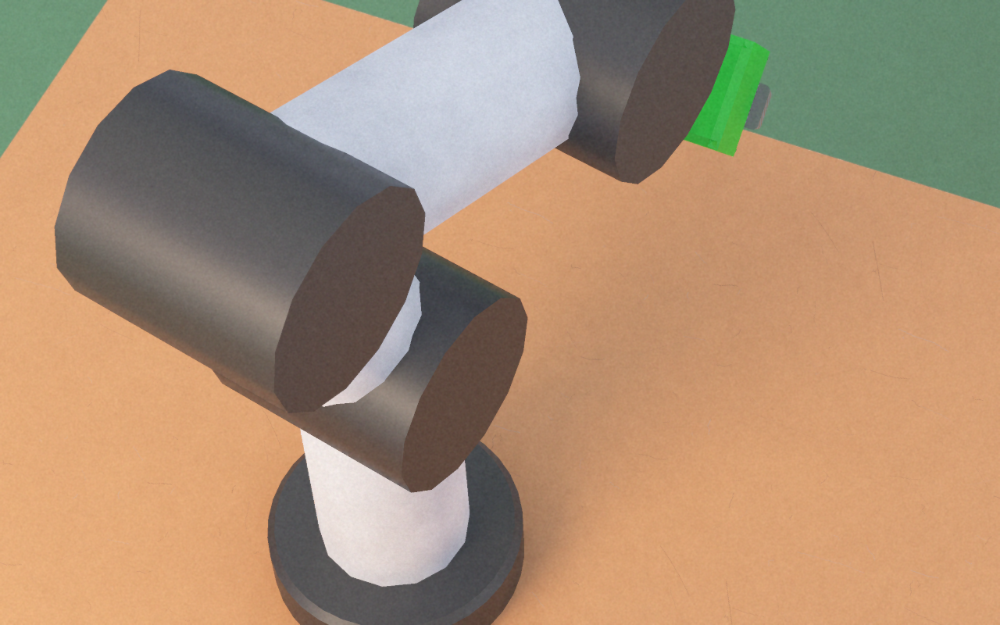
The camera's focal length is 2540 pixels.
quick q: pixel column 699, row 117 farther from cam than pixel column 262, row 319? Yes or no?
Answer:
yes
How much distance separates the camera from pixel column 24, row 142, in feet? Round it. Leave out the unit.
Answer:
5
Can you see whether pixel column 360, row 489 or pixel column 983, row 156 is farther from the camera?
Answer:
pixel column 983, row 156
Estimate, in the real 3D scene, the distance from pixel column 301, row 483 to pixel column 699, row 117. [feet] Round it. Leave out the unit.
Answer:
1
How far is pixel column 301, row 483 from where the picture was taken, in feet? Round it. Leave out the unit.
Answer:
4
